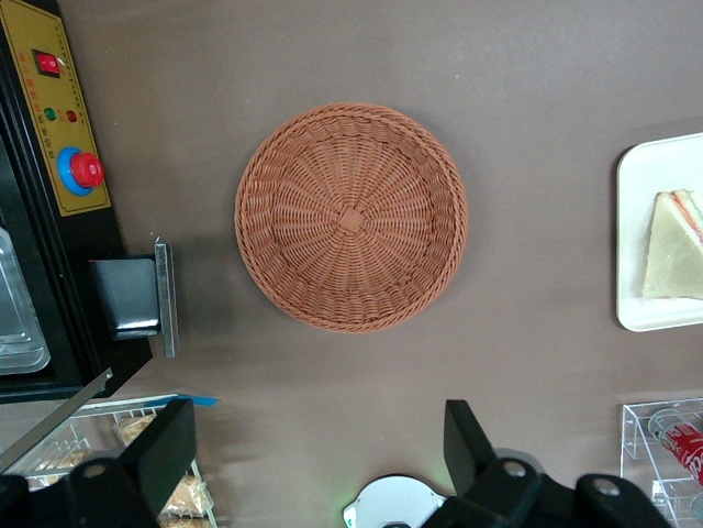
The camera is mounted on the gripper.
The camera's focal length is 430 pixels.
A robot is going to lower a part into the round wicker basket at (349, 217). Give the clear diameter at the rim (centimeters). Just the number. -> 27
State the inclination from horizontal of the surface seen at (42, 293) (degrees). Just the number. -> 2
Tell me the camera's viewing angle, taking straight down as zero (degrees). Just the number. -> 18
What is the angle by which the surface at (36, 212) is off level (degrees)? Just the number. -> 74
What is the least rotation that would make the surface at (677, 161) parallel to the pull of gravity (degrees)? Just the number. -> 89
